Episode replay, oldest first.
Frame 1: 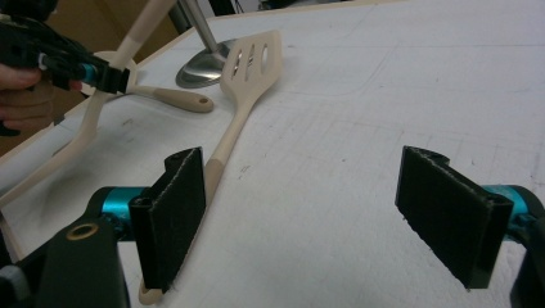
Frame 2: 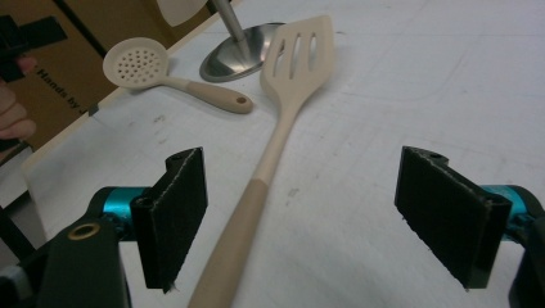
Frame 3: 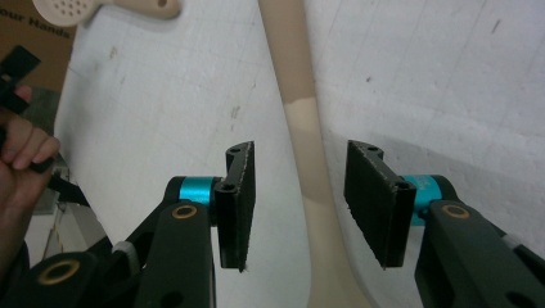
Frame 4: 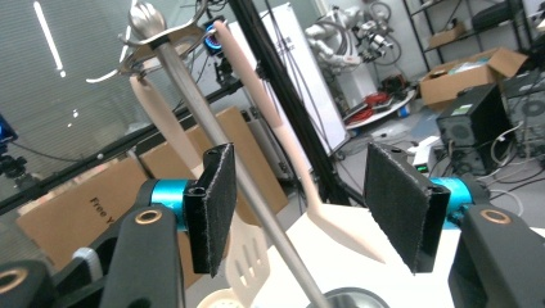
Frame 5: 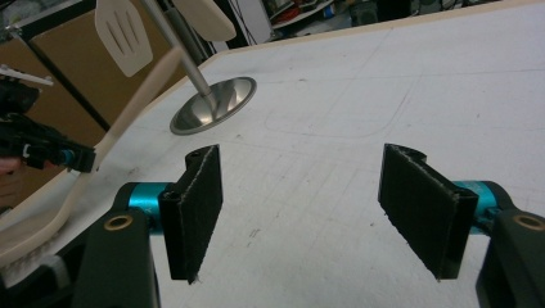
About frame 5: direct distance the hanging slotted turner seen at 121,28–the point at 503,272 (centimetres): 44.2
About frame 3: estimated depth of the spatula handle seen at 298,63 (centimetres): 13.4
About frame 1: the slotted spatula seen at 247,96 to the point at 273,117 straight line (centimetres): 4.2
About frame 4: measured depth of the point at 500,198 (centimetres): 126.5
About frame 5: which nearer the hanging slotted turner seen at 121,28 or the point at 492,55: point at 492,55
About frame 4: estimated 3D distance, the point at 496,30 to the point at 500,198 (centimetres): 191.6
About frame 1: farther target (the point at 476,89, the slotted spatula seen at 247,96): slotted spatula seen at 247,96
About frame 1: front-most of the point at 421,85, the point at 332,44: point at 421,85
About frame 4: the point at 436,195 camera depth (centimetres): 6.8
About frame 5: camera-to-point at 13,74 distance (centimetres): 29.8
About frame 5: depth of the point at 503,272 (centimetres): 5.8
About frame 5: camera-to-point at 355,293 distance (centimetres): 14.8
